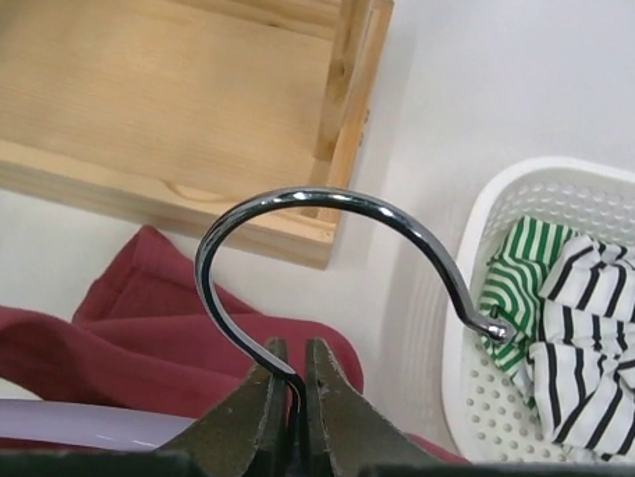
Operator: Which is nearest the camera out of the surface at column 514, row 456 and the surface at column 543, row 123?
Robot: The surface at column 514, row 456.
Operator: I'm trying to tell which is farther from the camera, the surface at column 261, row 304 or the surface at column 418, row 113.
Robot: The surface at column 418, row 113.
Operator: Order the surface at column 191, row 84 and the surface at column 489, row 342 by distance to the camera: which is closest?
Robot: The surface at column 489, row 342.
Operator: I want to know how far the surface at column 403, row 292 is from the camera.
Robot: ~43 cm.
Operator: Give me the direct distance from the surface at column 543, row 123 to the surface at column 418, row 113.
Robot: ~12 cm.
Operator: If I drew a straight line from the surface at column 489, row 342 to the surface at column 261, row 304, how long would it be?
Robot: ~17 cm.
